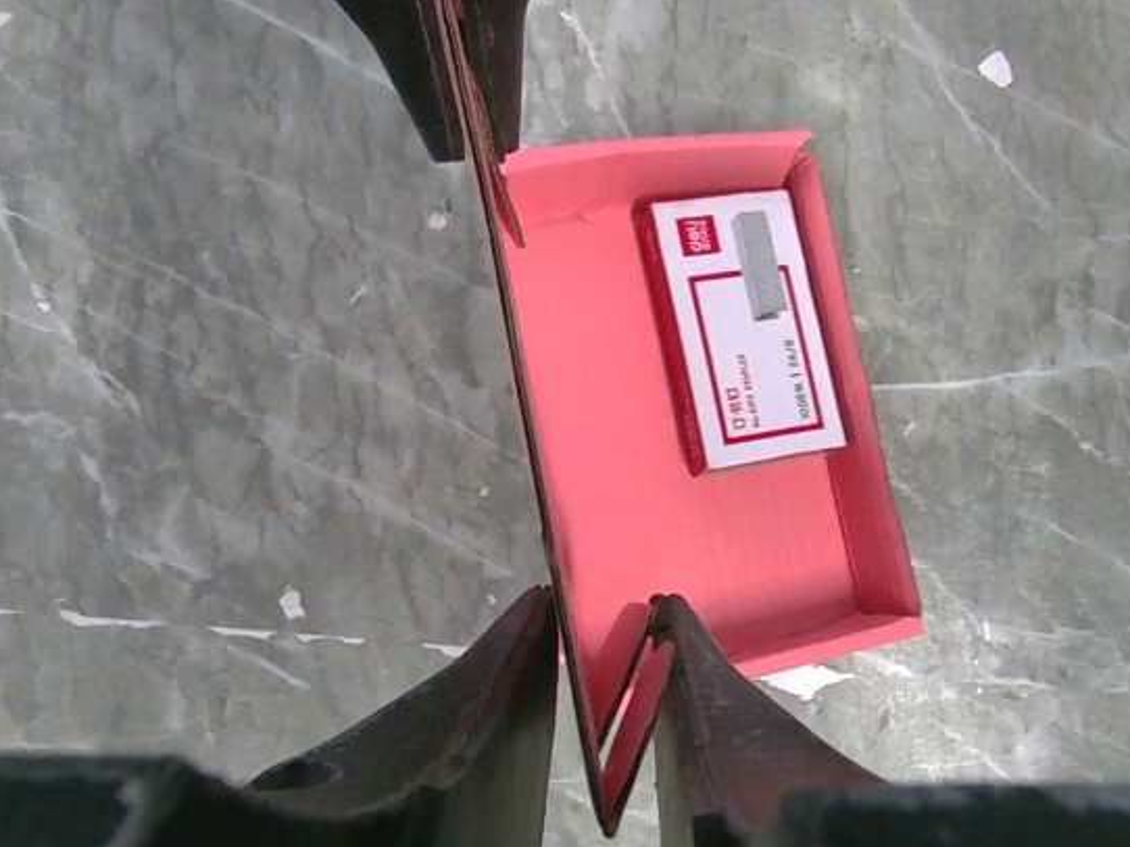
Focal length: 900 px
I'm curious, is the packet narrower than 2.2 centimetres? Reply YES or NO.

NO

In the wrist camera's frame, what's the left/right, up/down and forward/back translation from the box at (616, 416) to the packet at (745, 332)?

3.3 centimetres to the right / 2.1 centimetres up / 0.4 centimetres back

